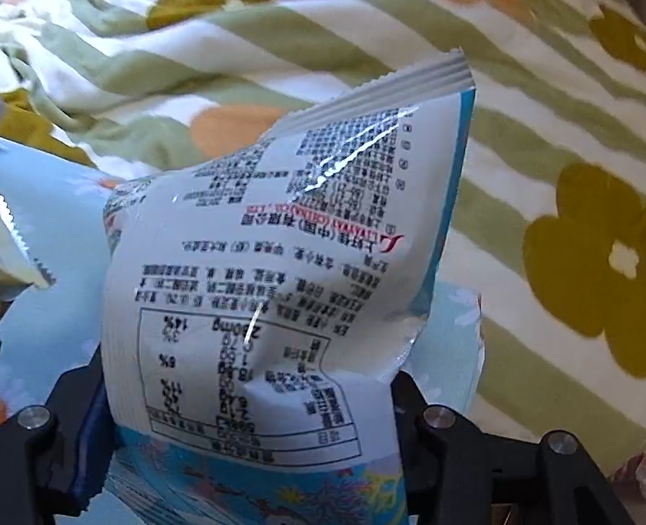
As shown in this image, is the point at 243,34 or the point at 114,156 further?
the point at 243,34

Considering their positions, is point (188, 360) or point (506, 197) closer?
point (188, 360)

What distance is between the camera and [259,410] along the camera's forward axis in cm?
6.8

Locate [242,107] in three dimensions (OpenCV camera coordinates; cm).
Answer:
(-9.6, -19.2, 51.9)

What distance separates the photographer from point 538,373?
0.426 m

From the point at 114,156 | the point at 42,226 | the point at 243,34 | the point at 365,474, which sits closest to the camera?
the point at 365,474

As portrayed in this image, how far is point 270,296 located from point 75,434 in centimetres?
4.6

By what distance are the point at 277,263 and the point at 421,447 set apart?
4.6 centimetres

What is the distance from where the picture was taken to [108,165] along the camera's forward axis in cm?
46.4

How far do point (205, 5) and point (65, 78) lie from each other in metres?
0.262

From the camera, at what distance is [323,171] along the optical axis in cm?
8.1

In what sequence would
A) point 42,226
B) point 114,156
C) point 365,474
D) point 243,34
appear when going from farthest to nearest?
point 243,34 → point 114,156 → point 42,226 → point 365,474

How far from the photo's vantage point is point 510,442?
0.267 feet

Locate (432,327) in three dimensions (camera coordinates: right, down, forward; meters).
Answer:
(0.066, 0.039, 0.259)

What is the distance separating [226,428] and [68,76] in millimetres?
609

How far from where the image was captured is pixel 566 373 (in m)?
0.419

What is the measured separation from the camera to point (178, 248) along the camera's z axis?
7.9 cm

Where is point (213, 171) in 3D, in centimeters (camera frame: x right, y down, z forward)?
(-2.3, -1.9, 9.1)

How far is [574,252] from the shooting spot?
46.8cm

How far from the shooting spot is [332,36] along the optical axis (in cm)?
55.1

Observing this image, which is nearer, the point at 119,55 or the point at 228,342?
the point at 228,342

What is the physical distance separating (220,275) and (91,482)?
0.151 feet

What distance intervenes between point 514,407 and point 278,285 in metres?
0.444
